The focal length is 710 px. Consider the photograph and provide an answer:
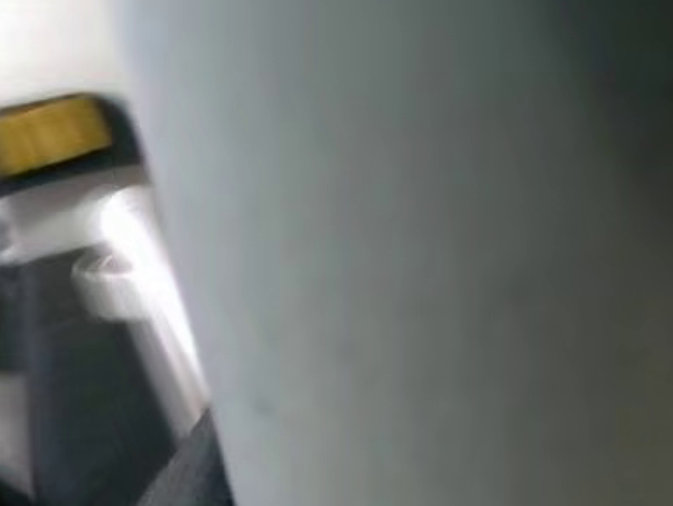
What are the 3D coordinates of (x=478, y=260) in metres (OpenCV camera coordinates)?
(0.009, 0.000, 0.045)

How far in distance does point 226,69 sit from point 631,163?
0.026 m

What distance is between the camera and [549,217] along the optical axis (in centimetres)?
4.3

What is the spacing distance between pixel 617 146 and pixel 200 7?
0.088ft

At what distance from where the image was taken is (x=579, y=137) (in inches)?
1.59

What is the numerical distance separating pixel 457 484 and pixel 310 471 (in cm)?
1.2

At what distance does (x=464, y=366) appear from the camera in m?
0.048

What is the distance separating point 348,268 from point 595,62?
20 mm

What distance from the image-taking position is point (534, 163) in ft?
0.136

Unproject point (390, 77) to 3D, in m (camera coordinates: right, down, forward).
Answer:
(0.003, -0.010, 0.042)

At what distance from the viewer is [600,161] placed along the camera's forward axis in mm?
41

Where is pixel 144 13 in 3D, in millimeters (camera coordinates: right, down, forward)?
(-13, -16, 48)

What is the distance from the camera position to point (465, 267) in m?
0.045

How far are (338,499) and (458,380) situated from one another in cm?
1.6

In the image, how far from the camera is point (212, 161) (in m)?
0.050

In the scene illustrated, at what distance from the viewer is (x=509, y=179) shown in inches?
1.66

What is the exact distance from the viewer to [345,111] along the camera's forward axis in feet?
0.141
